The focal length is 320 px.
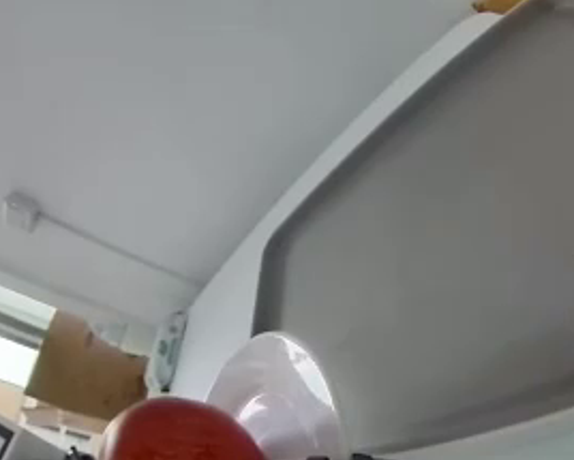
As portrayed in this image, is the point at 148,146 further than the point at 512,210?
Yes

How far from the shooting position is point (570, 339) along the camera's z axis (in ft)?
0.33

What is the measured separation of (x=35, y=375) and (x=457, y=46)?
1335 mm

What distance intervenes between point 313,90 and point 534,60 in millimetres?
421

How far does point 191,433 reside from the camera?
12.3 centimetres

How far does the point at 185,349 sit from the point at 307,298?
509 millimetres

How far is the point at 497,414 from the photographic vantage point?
0.363ft

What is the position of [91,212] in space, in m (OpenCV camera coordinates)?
(-0.478, -0.057, 0.763)

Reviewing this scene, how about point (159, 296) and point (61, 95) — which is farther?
point (159, 296)

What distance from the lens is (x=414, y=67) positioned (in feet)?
1.29

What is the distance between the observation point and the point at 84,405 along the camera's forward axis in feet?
3.00

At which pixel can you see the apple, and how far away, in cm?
[174, 448], 11.9 cm

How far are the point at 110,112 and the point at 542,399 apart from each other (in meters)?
0.74

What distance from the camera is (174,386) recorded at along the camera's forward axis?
653 mm

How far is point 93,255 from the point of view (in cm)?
85.6

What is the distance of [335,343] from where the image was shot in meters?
0.23

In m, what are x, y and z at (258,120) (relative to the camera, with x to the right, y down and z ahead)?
(-0.056, -0.205, 0.618)

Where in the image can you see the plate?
[281, 392]

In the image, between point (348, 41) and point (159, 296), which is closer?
point (348, 41)
